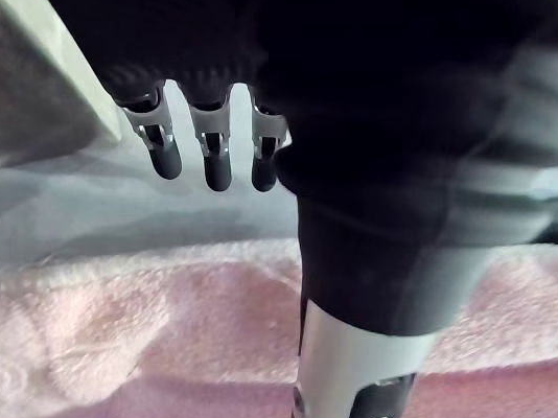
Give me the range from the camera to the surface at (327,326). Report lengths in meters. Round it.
0.06 meters, roughly.
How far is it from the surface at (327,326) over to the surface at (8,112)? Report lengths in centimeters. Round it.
Best guess: 18 centimeters.
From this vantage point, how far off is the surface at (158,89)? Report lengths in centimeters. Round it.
Around 12 centimeters.
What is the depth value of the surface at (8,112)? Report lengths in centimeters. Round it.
Maybe 15 centimeters.
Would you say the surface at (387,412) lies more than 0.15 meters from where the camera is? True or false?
false
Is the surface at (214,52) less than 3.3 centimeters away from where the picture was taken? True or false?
false
